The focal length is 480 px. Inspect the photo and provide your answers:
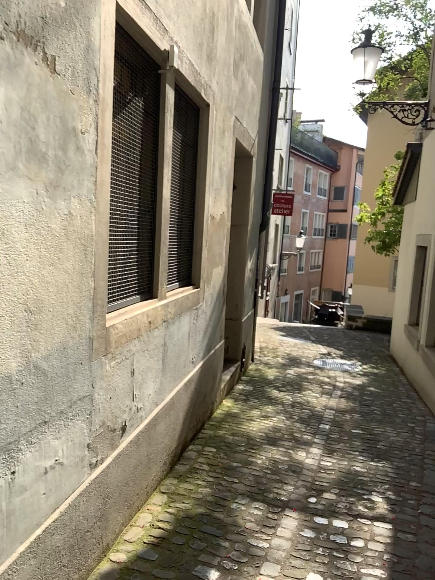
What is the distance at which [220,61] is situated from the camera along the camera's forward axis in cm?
360

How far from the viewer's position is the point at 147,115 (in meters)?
2.45

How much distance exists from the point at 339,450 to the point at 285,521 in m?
1.20

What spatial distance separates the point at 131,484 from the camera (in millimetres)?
2457

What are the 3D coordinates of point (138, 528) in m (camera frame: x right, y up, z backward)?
(-0.39, -1.18, -2.37)

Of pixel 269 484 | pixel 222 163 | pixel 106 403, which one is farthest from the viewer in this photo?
pixel 222 163

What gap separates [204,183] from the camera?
11.4 feet

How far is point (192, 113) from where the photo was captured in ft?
10.8

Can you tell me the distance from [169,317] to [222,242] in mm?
1580

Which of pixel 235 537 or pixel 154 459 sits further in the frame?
pixel 154 459

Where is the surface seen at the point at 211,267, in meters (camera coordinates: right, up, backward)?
(-0.06, 0.17, -3.91)

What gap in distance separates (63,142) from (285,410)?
3623 mm

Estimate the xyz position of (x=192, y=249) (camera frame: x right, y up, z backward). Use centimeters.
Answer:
(-18, 28, -345)

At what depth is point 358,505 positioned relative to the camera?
280 centimetres

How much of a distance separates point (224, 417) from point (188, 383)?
996mm

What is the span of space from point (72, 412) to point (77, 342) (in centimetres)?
26

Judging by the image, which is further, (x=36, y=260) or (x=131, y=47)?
(x=131, y=47)

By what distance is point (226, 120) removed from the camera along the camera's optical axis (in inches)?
156

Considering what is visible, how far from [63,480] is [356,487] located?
6.53 ft

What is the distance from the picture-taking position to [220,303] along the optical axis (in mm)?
4609

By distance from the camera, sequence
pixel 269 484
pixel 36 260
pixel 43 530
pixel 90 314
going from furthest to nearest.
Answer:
pixel 269 484 → pixel 90 314 → pixel 43 530 → pixel 36 260

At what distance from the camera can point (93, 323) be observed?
1903 millimetres
